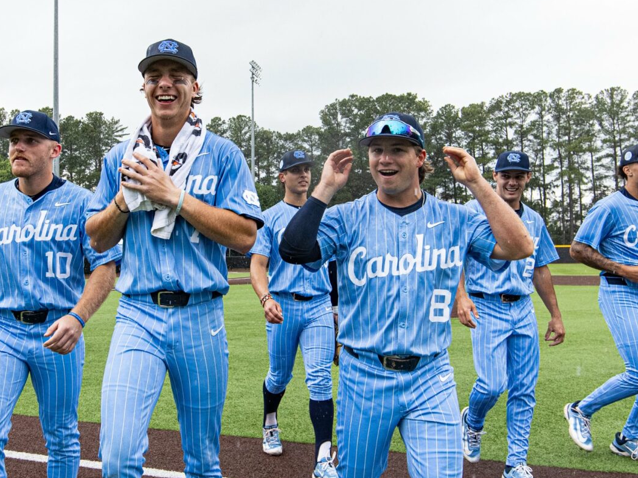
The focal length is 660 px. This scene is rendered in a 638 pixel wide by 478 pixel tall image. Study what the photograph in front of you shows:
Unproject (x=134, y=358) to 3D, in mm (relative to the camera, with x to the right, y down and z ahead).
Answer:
(-780, 504, 2685)

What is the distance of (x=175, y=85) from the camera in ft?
9.46

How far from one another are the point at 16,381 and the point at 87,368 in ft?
20.4

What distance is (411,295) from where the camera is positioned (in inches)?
114

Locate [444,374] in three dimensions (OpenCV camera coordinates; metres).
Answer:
(0.54, 0.60, 2.95)

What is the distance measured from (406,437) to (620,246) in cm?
348

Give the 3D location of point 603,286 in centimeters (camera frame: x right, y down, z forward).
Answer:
(231, 41, 573)

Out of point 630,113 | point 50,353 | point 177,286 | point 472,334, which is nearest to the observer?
point 177,286

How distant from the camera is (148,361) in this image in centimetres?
269

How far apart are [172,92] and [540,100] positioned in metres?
81.1

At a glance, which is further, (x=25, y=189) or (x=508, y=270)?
(x=508, y=270)

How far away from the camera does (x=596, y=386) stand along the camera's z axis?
847 cm

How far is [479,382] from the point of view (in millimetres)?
5078

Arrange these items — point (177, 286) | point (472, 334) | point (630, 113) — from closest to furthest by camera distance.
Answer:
point (177, 286)
point (472, 334)
point (630, 113)

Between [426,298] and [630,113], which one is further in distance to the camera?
[630,113]

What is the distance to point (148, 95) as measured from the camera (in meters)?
2.88

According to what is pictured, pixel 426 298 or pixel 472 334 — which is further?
pixel 472 334

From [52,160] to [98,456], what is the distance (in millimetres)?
2797

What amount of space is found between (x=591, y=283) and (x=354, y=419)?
2841 cm

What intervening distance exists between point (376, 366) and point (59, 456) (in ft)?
5.73

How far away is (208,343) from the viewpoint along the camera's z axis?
281cm

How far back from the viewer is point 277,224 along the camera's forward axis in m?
5.46

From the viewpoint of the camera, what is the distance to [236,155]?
3.06 meters
